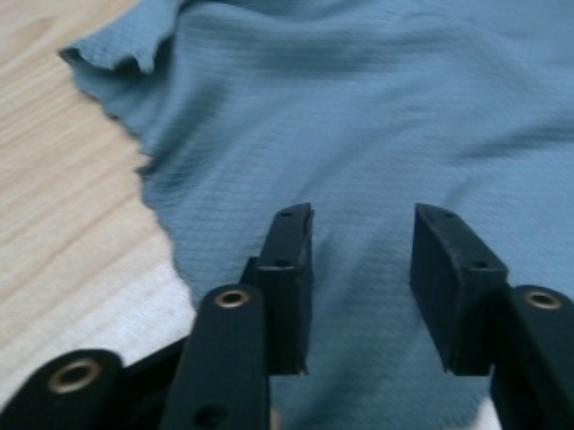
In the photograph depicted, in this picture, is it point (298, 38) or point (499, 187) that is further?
point (298, 38)

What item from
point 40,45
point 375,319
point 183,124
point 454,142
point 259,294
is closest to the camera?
point 259,294

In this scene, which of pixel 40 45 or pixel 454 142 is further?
pixel 40 45

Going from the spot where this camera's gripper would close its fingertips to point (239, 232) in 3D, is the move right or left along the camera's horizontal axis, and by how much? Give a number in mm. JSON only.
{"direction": "left", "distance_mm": 33}

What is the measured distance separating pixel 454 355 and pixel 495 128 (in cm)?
7.6

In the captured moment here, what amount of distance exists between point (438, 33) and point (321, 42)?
4.4 centimetres

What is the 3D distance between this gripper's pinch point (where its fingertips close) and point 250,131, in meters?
0.05

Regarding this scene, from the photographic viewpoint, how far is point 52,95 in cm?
15.0

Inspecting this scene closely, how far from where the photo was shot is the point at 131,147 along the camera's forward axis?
13.7 centimetres

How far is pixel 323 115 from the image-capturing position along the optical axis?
0.12 metres

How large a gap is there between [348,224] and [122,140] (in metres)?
0.09

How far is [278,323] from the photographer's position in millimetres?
73

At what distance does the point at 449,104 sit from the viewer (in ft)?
0.40

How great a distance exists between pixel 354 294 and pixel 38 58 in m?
0.15

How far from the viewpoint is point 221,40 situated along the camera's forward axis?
14.0 cm

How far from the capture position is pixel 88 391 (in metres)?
0.06

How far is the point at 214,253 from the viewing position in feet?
0.33

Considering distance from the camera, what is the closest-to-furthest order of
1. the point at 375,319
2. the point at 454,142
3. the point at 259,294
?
1. the point at 259,294
2. the point at 375,319
3. the point at 454,142

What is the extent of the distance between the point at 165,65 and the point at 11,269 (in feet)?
0.27

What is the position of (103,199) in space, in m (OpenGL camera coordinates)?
(-0.058, 0.005, -0.129)

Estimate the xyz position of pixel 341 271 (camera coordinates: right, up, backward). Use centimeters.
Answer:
(1.4, -1.4, -9.6)

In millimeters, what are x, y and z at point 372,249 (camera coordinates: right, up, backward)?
(22, -9, -98)

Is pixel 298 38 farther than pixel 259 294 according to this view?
Yes

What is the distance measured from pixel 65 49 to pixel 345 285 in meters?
0.14

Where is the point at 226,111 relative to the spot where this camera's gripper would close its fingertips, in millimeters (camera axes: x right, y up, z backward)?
(-41, 44, -27)

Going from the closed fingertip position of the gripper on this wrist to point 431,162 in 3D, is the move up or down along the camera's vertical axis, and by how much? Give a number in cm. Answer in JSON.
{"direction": "up", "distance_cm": 2.3}

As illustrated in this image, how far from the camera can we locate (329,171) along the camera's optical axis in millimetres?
110
